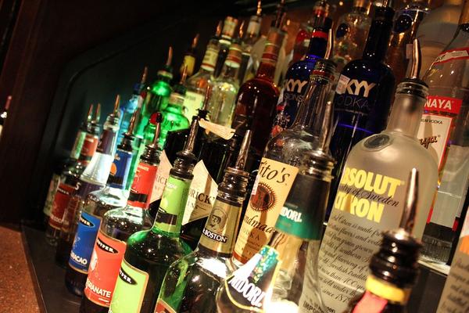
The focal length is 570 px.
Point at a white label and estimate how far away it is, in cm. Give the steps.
Position in the image: (200, 195)
Edge pixels: (195, 220), (202, 160)
Span in the image = √((202 - 195)² + (220 - 160)²) = 60 px
True span ≈ 9.0 cm
Depth = focal length · true span / span in the image = 570 · 9.0 / 60 = 85.5 cm
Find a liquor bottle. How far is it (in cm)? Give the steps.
Position in the image: (284, 163)
Edge pixels: (236, 264), (331, 39)
Span in the image = √((331 - 236)² + (264 - 39)²) = 244 px
True span ≈ 31.6 cm
Depth = focal length · true span / span in the image = 570 · 31.6 / 244 = 73.8 cm
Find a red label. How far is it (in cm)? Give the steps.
Position in the image: (104, 269)
Edge pixels: (97, 304), (110, 237)
Span in the image = √((110 - 97)² + (304 - 237)²) = 68 px
True span ≈ 10.1 cm
Depth = focal length · true span / span in the image = 570 · 10.1 / 68 = 84.7 cm
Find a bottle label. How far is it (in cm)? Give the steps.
Position in the image: (263, 206)
Edge pixels: (241, 261), (282, 163)
Span in the image = √((282 - 241)² + (261 - 163)²) = 106 px
True span ≈ 13.6 cm
Depth = focal length · true span / span in the image = 570 · 13.6 / 106 = 73.1 cm
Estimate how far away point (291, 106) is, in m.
0.846
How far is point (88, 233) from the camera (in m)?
0.957
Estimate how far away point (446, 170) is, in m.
0.685
